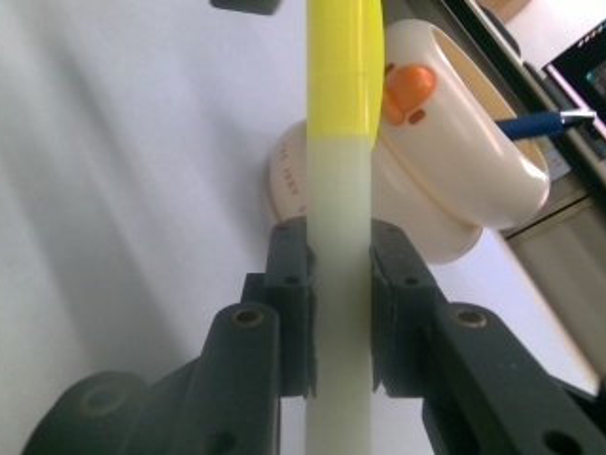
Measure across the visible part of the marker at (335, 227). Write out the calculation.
Real size ~ 1.3 cm
Edges: (308, 227), (371, 227)
Size in the image = 371 - 308 = 63 px
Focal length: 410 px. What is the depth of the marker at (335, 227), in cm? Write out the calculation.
Depth = focal length * real size / size in the image = 410 * 1.3 / 63 = 8.5 cm
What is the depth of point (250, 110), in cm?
23.3
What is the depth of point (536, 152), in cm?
18.8
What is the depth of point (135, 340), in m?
0.124
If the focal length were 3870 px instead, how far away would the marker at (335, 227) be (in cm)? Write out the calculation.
Depth = focal length * real size / size in the image = 3870 * 1.3 / 63 = 79.9 cm
